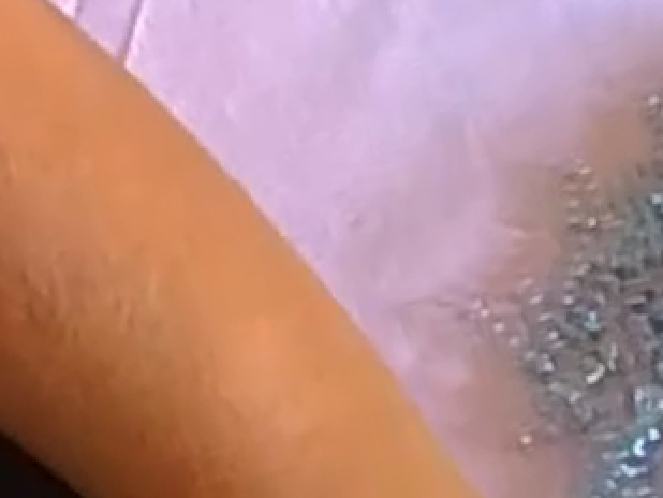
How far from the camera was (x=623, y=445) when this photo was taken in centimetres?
33.1

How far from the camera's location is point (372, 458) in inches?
10.85

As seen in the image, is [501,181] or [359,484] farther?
[501,181]

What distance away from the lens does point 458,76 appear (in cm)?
37.6

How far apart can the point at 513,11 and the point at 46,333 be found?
161mm

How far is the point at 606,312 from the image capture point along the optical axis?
1.130ft

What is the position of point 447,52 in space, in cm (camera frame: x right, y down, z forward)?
(2.9, -4.9, 37.8)

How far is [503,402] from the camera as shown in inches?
13.45

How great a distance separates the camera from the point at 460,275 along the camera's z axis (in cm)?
35.3

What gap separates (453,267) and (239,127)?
6.4 cm

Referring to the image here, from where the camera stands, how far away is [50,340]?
0.909 ft

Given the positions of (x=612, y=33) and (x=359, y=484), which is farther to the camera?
(x=612, y=33)

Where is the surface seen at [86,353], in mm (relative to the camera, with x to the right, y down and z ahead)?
(-44, 18, 277)

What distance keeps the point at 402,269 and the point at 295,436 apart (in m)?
0.091

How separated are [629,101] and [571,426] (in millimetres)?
83

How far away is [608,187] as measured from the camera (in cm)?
35.6

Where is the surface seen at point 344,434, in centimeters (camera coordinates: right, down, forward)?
(0.2, 3.3, 27.6)

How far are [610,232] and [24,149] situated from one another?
14.2cm

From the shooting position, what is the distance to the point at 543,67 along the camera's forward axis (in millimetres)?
375

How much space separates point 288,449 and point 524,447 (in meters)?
0.082
